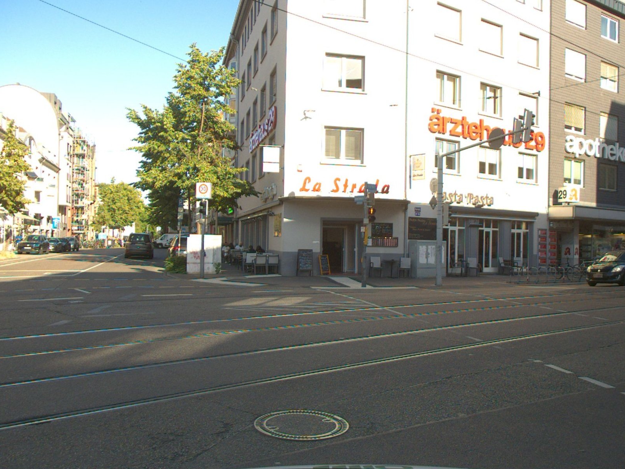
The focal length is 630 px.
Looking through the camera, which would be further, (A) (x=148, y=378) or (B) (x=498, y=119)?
(B) (x=498, y=119)

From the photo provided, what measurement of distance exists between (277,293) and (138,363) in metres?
11.0

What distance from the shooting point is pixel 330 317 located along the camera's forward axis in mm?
12363

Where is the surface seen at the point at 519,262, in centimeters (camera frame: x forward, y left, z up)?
(3337, -1105, -144)

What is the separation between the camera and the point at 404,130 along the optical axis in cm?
2859

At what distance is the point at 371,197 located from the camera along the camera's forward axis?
2272cm

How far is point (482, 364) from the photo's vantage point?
783 centimetres

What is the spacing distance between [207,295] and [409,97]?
50.7 feet

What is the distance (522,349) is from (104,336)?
612 cm

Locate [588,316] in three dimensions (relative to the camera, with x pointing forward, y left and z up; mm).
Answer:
(13307, -5896, -1672)

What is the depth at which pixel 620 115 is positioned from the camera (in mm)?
40163

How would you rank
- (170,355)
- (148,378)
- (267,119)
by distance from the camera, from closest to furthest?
(148,378) < (170,355) < (267,119)

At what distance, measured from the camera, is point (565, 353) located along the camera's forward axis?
8799mm

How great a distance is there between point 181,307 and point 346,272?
16862mm

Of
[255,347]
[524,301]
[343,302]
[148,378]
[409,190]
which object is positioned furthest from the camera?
[409,190]

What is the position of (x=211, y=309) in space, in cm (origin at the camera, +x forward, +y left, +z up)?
(1341, 212, -151)

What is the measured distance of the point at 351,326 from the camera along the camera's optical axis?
36.4 ft

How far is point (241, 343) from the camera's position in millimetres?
8985

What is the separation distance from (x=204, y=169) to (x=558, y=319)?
19.9m

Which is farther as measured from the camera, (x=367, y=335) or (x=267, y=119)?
(x=267, y=119)

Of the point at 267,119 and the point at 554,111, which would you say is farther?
the point at 554,111

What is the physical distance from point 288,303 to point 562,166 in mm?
26416

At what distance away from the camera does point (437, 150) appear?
30294mm
